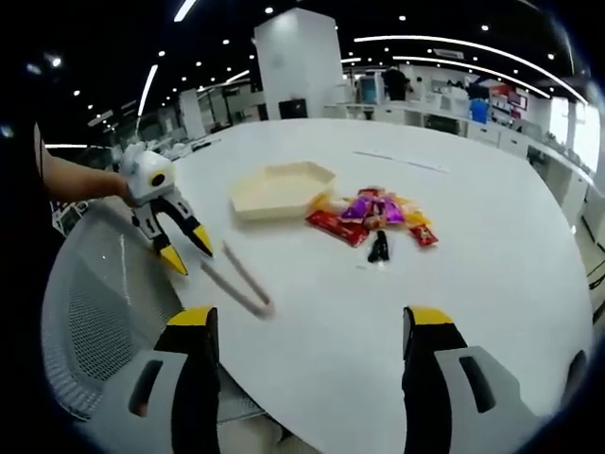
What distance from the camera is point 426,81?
4.161 metres

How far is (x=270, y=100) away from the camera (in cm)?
285.0

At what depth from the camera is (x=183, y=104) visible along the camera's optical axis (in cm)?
416.6

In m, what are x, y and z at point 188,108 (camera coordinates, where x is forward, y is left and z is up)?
(4.313, 3.391, 3.298)

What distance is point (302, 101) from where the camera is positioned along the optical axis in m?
2.455

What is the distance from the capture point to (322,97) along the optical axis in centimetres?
256.0

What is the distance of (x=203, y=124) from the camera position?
4822mm

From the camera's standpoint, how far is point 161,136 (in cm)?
420.6

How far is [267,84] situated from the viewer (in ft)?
8.813

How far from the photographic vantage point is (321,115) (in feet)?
8.784
